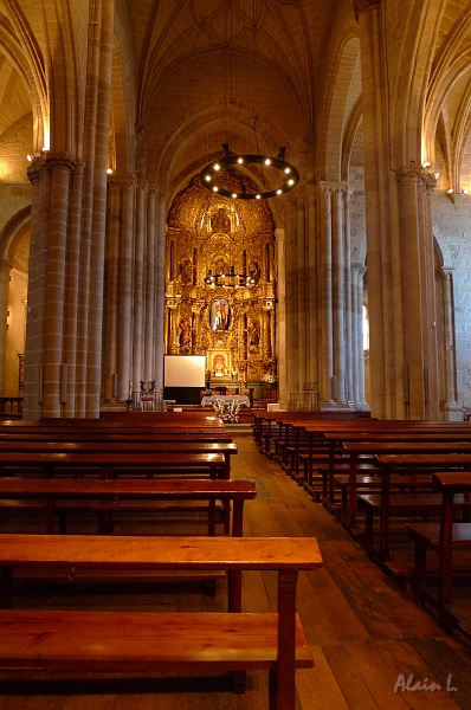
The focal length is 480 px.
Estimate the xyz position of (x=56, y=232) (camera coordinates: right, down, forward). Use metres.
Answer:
(-3.37, -2.30, 9.11)

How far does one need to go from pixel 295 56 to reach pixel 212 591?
18.7m

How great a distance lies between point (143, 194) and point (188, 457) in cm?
1518

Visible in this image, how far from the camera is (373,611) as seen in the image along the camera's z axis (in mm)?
2799

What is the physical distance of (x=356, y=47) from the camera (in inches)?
582

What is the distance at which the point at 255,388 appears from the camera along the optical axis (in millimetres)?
25562

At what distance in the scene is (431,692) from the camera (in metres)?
2.04

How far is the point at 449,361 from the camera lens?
17.5 m

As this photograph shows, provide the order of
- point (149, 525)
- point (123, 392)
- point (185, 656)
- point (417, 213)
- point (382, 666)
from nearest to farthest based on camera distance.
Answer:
1. point (185, 656)
2. point (382, 666)
3. point (149, 525)
4. point (417, 213)
5. point (123, 392)

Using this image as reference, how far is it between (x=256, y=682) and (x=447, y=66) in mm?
14163

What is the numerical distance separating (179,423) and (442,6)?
961 cm

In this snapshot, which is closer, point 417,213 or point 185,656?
point 185,656

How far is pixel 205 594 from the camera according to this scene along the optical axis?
9.70 ft

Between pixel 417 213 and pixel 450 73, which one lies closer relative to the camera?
pixel 417 213

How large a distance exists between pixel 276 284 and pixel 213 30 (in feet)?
39.7

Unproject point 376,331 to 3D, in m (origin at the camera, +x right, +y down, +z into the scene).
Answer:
(3.07, -0.50, 10.52)

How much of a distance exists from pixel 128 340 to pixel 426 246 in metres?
9.51

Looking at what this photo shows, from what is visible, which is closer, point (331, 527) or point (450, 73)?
point (331, 527)

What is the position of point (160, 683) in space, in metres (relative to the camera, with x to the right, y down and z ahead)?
(-0.32, 1.39, 2.05)

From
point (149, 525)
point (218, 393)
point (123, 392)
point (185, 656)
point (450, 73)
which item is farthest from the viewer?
point (218, 393)

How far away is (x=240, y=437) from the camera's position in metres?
15.1

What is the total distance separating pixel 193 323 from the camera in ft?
86.6

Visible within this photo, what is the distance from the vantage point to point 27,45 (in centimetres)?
1002
